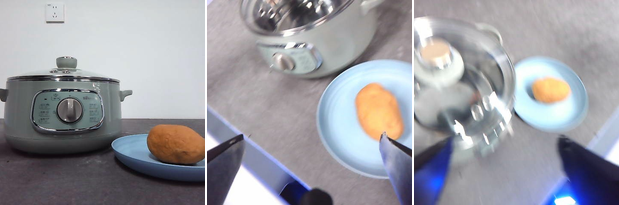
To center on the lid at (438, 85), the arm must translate left.
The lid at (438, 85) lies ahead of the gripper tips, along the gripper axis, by 0.158 m.
